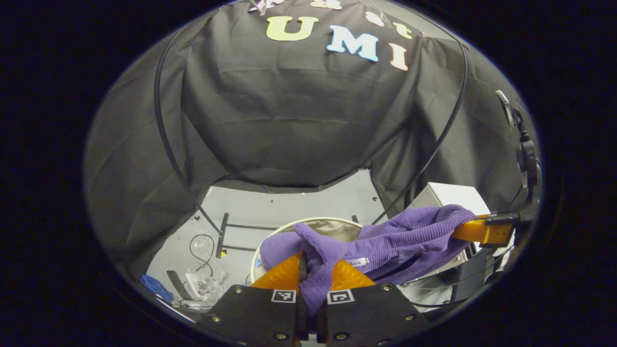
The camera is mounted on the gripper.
* **depth of the point at x=354, y=96:** 83.8cm
* **range the point at x=363, y=199 to the point at x=290, y=193:** 65.2cm
* **the point at x=363, y=199 camera range:** 130.6cm
* **the point at x=346, y=65 camera distance:** 67.8cm
* **the point at x=426, y=119–the point at x=346, y=65 distance:** 72.0cm
* **the point at x=426, y=119 range from camera:** 81.7cm
* **the point at x=230, y=225 distance to camera:** 106.6cm
